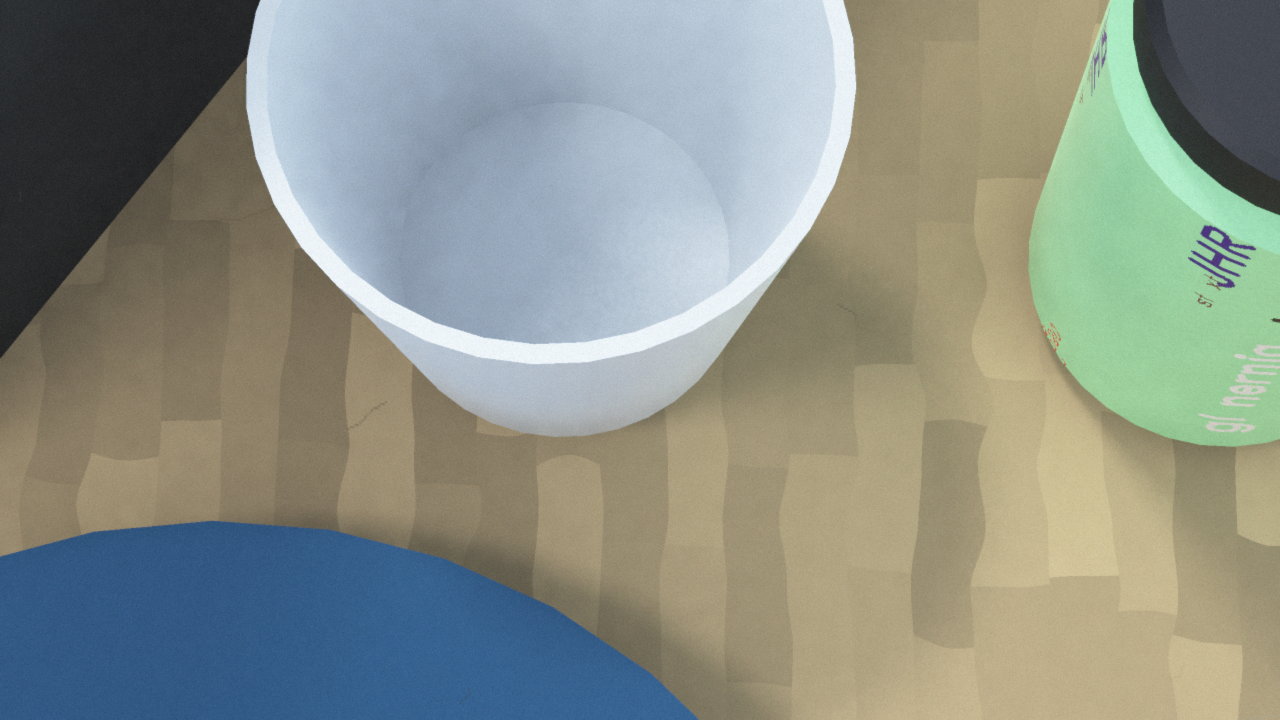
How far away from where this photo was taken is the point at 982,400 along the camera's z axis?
520mm

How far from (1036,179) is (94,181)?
16.5 centimetres

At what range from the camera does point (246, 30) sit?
1.744 ft

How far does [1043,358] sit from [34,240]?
0.17 meters

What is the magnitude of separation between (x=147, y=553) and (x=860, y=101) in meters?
0.15

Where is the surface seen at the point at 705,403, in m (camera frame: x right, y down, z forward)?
(0.011, 0.008, 0.520)

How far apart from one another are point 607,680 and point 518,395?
4.9 centimetres

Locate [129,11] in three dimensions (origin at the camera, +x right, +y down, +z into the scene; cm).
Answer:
(-8.2, -5.6, 48.2)

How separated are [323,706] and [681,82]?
0.12 meters

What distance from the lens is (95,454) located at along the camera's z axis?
51.7cm

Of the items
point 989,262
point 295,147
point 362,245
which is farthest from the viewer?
point 989,262

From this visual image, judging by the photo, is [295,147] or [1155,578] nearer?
[295,147]

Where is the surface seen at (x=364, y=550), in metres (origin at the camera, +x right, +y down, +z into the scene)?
(-0.045, 0.031, 0.487)

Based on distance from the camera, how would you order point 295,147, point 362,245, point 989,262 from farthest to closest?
1. point 989,262
2. point 362,245
3. point 295,147

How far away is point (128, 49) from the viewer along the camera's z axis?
0.49 meters

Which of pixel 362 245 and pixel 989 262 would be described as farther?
pixel 989 262

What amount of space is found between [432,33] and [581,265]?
2.00 inches

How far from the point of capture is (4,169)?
0.48 metres

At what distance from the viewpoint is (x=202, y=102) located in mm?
534

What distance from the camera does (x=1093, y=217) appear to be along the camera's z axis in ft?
1.52

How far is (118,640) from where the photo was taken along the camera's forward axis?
19.28 inches

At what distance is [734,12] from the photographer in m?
0.48
